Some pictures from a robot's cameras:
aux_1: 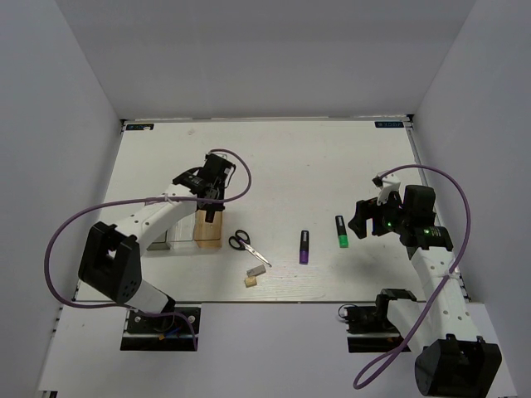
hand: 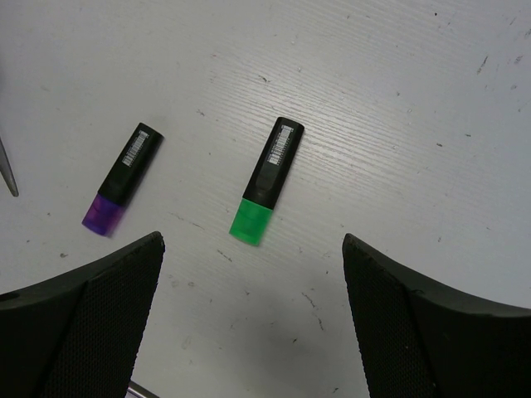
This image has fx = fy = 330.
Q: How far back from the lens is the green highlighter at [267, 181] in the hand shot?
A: ~0.260 m
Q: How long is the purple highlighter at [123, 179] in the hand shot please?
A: ~0.104 m
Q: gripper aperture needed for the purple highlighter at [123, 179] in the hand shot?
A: ~0.026 m
